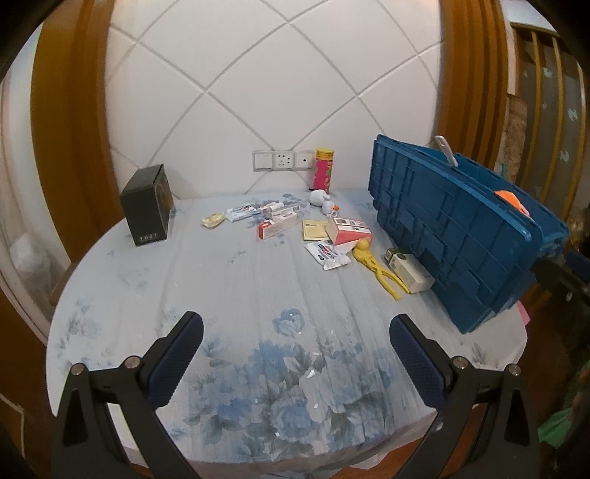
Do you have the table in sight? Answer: Yes
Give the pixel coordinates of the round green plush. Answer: Not visible
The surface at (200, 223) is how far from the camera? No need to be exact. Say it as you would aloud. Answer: Seventy centimetres
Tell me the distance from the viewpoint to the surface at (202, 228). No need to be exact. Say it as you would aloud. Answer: Sixty-seven centimetres
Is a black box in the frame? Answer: Yes
